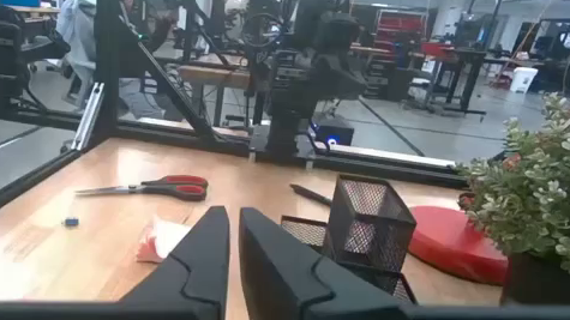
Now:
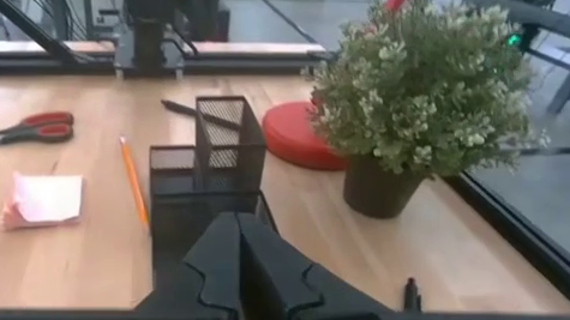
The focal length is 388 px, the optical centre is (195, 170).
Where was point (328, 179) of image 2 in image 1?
[475, 290]
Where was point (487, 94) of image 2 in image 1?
out of view
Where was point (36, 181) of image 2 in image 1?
[171, 226]
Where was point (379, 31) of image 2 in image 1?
[560, 126]
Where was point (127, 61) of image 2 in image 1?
[261, 147]
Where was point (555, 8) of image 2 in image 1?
out of view
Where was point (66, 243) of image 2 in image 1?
hidden
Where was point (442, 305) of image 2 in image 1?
out of view
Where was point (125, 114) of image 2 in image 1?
[254, 190]
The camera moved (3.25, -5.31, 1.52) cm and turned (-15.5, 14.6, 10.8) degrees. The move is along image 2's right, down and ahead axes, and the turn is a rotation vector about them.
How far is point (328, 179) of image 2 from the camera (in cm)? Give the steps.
Same point in image 1: (475, 290)
Lens distortion: small
Corrected for the turn = (475, 290) rotated by (15.5, -14.6, -10.8) degrees = (346, 136)
Shift in y = 136 - 179 = -43 px
Pixels from centre = 136 - 170 = -34 px
Depth = (focal length × move down - pixels from centre × move ahead) / shift = (388 × (-5.31) - (-34) × 1.52) / (-43) = (-2060.28 - (-51.68)) / (-43) = -2008.6 / (-43) = 46.7 cm
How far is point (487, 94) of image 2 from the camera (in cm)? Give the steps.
Same point in image 1: out of view, so can't triangulate
Depth by eye ≈ 29.4 cm
